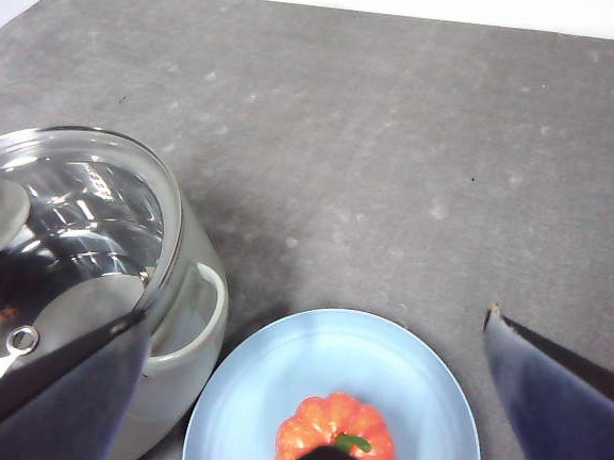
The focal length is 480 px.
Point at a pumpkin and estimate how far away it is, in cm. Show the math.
Position in the image: (314, 424)
Opposite edges: (277, 439), (392, 439)
Size in pixels = 392 − 277 = 115 px
Real size ≈ 7.2 cm
Depth = focal length × real size ÷ size in pixels = 480 × 7.2 ÷ 115 = 30.1 cm
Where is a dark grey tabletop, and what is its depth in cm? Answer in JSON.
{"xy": [395, 135], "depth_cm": 53.8}
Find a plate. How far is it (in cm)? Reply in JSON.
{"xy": [287, 370], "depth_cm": 38.2}
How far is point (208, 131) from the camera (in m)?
0.579
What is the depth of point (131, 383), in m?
0.116
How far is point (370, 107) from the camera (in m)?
0.573
